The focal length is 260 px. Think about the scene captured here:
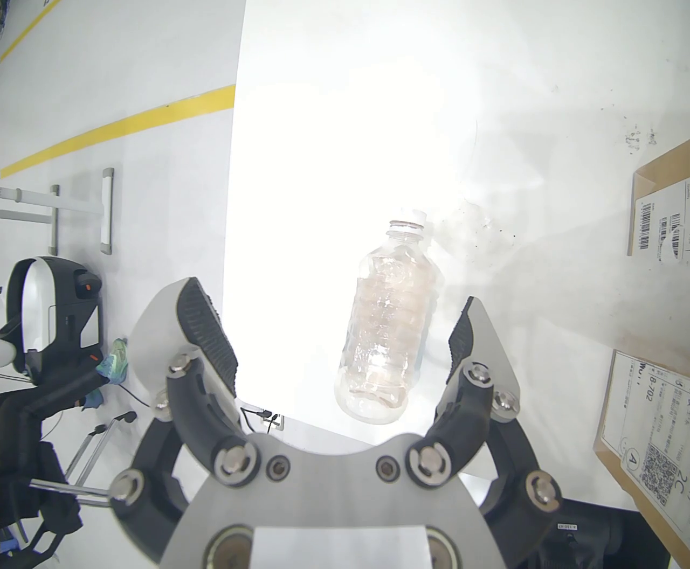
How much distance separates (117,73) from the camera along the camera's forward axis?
1347 millimetres

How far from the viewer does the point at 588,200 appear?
0.198 m

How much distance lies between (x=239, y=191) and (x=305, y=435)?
99.4 centimetres

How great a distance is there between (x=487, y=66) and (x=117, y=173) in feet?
5.897

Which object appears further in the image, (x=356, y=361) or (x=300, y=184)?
(x=300, y=184)

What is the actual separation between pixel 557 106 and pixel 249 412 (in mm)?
1262

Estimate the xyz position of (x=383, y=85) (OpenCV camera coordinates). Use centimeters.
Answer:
(4.8, -20.3, 25.2)

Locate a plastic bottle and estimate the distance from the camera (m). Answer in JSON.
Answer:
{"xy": [390, 317], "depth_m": 0.212}

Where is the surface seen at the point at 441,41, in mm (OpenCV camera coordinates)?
(101, -235, 230)

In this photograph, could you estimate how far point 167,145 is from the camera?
1206 millimetres

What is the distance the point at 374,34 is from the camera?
0.252m

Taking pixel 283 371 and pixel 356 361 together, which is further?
pixel 283 371

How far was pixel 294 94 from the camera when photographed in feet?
0.945

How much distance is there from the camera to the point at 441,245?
9.51 inches

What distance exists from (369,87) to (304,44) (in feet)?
0.338

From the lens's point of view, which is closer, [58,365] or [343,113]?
[343,113]

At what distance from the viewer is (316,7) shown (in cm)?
27.2

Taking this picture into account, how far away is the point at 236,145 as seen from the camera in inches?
12.59
